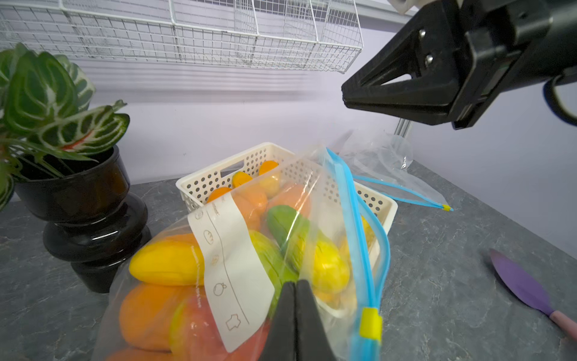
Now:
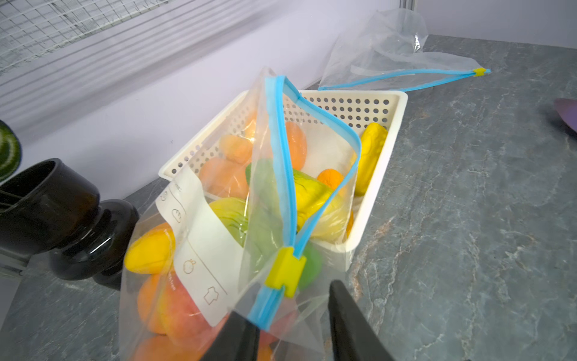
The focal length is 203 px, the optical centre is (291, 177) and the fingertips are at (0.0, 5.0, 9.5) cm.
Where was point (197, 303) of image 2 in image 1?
[219, 326]
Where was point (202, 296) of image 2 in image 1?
[225, 321]
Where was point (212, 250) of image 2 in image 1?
[245, 281]
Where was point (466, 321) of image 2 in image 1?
out of view
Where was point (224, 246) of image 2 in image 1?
[257, 280]
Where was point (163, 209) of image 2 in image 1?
[195, 226]
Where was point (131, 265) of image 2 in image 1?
[137, 268]
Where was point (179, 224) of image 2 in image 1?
[210, 246]
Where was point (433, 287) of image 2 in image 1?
out of view
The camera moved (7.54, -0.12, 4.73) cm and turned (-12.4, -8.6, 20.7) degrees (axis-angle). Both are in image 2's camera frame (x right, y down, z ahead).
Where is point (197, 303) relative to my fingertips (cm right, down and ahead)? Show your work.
Match in image 1: (219, 326)
Lens distortion: small
Corrected for the turn = (219, 326) rotated by (12.4, 8.6, -20.7) degrees = (299, 273)
Parallax in x = 299 − 197 = 102 px
Pixels from centre = 299 − 291 = 8 px
Depth = (focal length × move right − pixels from centre × move ahead) / parallax = (203 × 7.54 − 8 × 4.73) / 102 = (1530.62 − 37.84) / 102 = 1492.78 / 102 = 14.6 cm
Right of the camera ≈ -6.8 cm
Down from the camera ≈ 8.5 cm
Offset = (right, down, depth) − fingertips = (-6.8, 8.5, 14.6) − (0.0, 5.0, 9.5) = (-6.8, 3.5, 5.1) cm
Would closing now pinch that exact spot? no
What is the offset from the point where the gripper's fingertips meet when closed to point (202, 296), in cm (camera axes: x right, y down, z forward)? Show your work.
Match in image 1: (225, 321)
Lens distortion: small
Corrected for the turn = (225, 321) rotated by (12.4, 8.6, -20.7) degrees = (302, 268)
Parallax in x = 302 − 202 = 100 px
Pixels from centre = 302 − 291 = 11 px
Depth = (focal length × move right − pixels from centre × move ahead) / parallax = (203 × 7.54 − 11 × 4.73) / 100 = (1530.62 − 52.03) / 100 = 1478.59 / 100 = 14.8 cm
Right of the camera ≈ -6.5 cm
Down from the camera ≈ 8.1 cm
Offset = (right, down, depth) − fingertips = (-6.5, 8.1, 14.8) − (0.0, 5.0, 9.5) = (-6.5, 3.1, 5.3) cm
Would closing now pinch that exact spot? no
